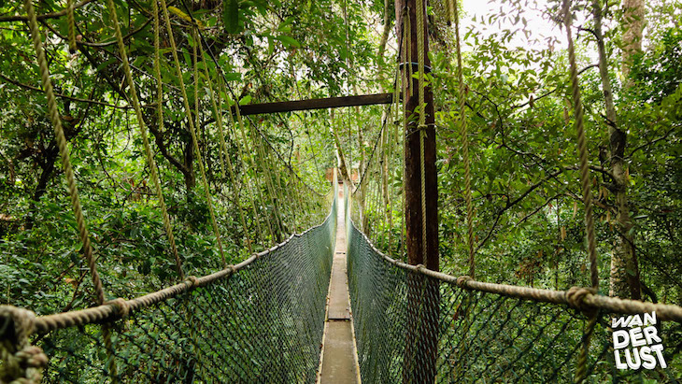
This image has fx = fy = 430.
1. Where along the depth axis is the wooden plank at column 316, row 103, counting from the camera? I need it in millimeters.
3402 millimeters
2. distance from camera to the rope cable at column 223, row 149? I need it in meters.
2.197 meters
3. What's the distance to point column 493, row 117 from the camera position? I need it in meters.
2.634 meters
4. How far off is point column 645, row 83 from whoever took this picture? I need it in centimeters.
362.9 centimeters
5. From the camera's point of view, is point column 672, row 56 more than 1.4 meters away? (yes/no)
yes
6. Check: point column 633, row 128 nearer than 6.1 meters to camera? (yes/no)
yes
